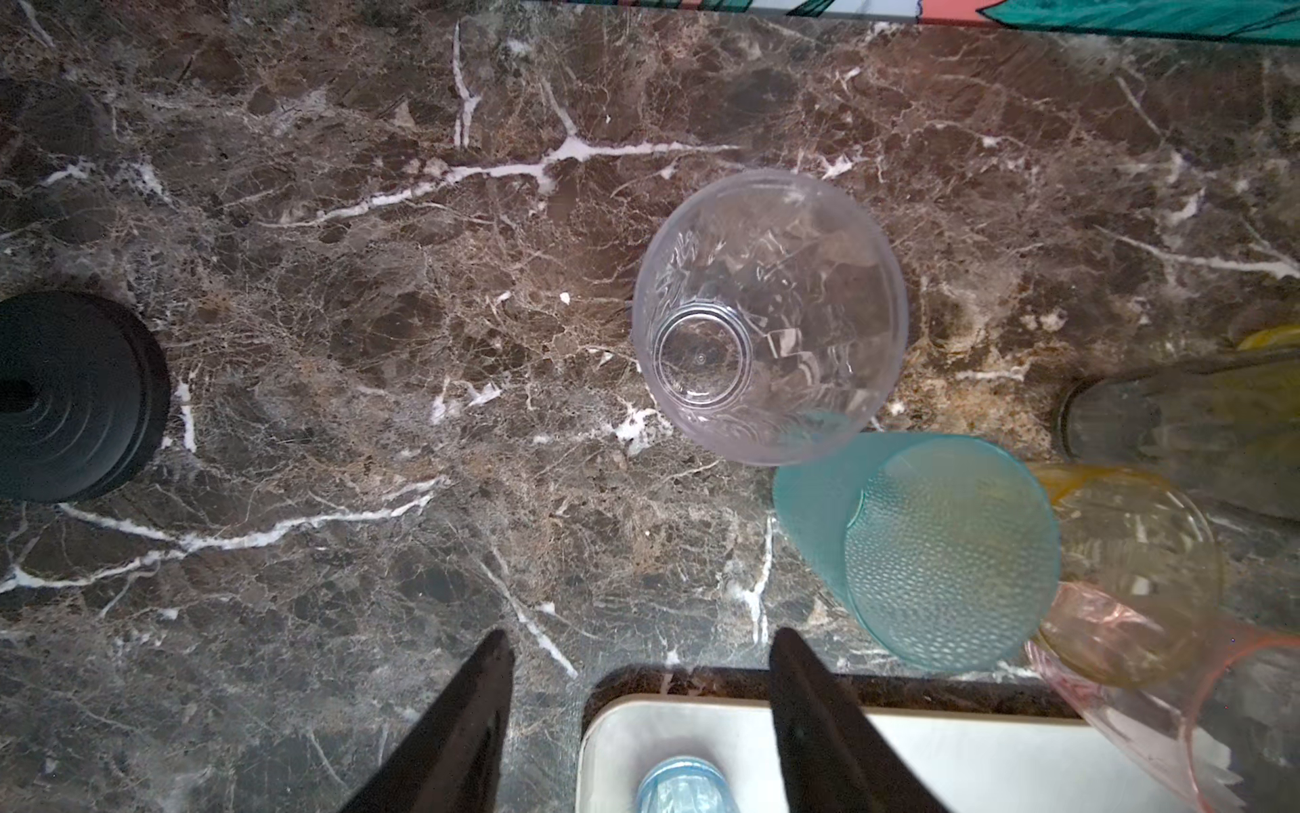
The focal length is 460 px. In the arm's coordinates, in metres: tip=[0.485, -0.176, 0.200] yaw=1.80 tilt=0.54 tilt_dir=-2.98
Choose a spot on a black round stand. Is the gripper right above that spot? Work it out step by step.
Black round stand: at (115, 419)
Where the gripper would land: (628, 506)
Gap right in the picture ≈ -0.285 m
Gap up in the picture ≈ 0.050 m
Picture right, in the arm's axes = (cos(yaw), sin(yaw)) = (cos(1.80), sin(1.80)) = (-0.227, 0.974)
Picture up, in the arm's axes = (-sin(yaw), cos(yaw)) = (-0.974, -0.227)
Move = gap right * picture right + gap up * picture up = -0.285 * (-0.227, 0.974) + 0.050 * (-0.974, -0.227) = (0.016, -0.289) m
Goal = tip + move = (0.485, -0.176) + (0.016, -0.289) = (0.501, -0.465) m
Distance to move = sqrt(0.016^2 + (-0.289)^2) = 0.289 m
Lined up (within 0.02 m)? 0.289 >= 0.02, so no
